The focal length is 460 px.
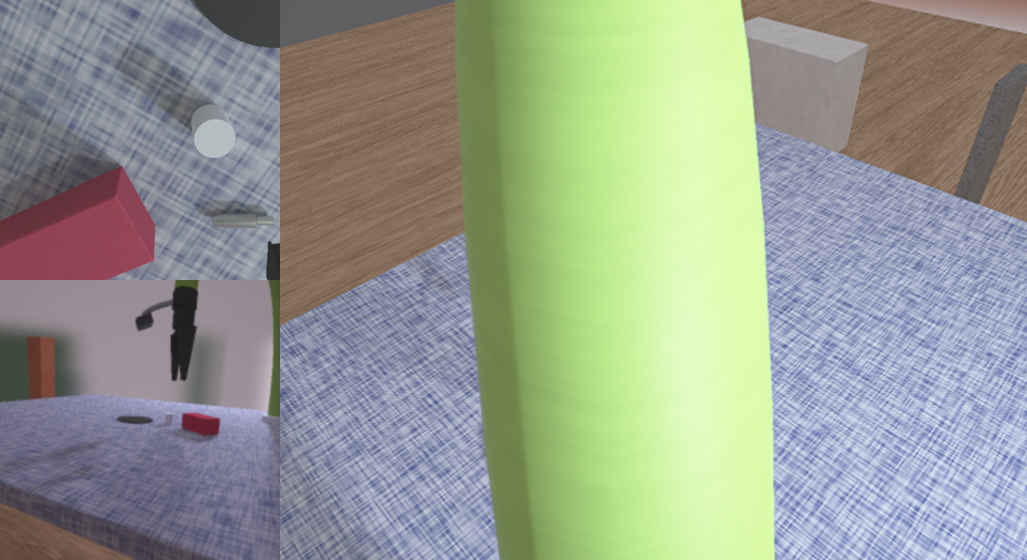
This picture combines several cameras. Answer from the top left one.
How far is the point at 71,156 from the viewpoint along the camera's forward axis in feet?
0.875

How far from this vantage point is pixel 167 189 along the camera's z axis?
27.1 cm

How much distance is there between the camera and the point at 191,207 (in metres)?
0.274

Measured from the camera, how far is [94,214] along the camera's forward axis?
0.768 feet

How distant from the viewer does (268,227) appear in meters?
0.276

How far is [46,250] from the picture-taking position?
0.797ft

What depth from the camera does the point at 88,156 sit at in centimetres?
26.6

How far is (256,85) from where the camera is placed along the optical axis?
0.247m

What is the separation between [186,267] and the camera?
288 millimetres
